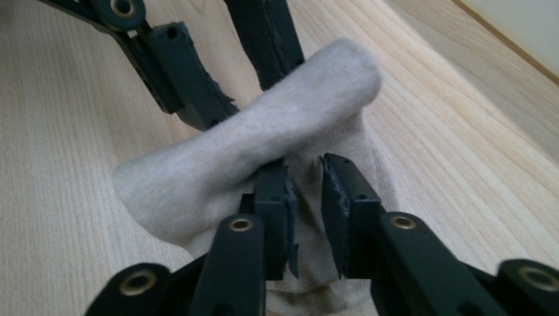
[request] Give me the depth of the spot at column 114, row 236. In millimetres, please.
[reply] about 115 mm
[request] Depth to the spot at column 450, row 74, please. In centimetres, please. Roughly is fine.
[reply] about 16 cm
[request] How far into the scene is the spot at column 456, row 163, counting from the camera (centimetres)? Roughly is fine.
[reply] about 13 cm
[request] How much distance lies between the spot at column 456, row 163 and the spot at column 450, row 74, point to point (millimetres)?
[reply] about 57 mm
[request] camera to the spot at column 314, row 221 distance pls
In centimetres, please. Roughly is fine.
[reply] about 9 cm
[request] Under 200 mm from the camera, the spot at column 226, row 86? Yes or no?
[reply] yes
